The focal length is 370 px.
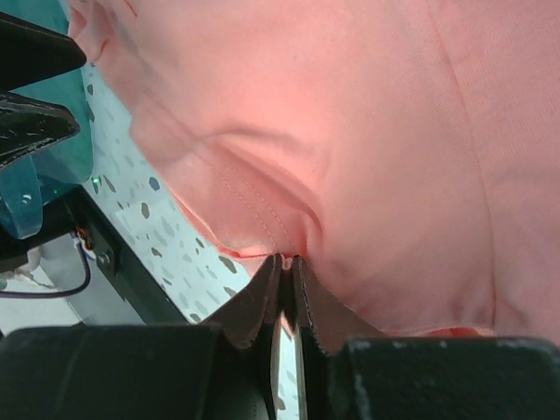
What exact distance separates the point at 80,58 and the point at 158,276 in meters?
0.245

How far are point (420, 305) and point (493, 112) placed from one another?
0.075 m

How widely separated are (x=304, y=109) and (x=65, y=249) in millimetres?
603

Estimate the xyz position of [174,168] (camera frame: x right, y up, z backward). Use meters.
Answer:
(-0.056, 0.022, -0.196)

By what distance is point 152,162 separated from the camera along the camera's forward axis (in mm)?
213

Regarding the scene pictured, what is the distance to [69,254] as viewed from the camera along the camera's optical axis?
0.608 meters

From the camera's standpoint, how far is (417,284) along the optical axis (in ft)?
0.445

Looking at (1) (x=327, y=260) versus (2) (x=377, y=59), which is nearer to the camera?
(2) (x=377, y=59)

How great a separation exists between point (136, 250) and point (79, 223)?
0.361 ft

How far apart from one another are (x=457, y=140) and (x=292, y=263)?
68 millimetres

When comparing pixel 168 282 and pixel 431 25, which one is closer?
pixel 431 25

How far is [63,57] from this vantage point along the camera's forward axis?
176 mm

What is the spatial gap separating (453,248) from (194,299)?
264 mm

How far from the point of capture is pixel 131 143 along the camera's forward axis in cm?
28.7

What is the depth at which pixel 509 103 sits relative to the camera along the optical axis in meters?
0.096

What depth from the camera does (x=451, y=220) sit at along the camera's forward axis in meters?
0.118

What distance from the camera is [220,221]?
17.4cm

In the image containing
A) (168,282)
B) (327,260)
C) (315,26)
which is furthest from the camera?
(168,282)

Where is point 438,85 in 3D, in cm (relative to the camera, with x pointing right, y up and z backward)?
(4.7, 3.7, -10.6)

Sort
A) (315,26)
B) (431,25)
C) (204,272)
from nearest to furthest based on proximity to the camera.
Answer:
(431,25), (315,26), (204,272)

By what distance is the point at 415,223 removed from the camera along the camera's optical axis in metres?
0.126

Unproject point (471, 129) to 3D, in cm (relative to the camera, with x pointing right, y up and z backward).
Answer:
(5.6, 2.3, -10.4)

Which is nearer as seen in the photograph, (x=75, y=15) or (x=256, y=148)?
(x=256, y=148)
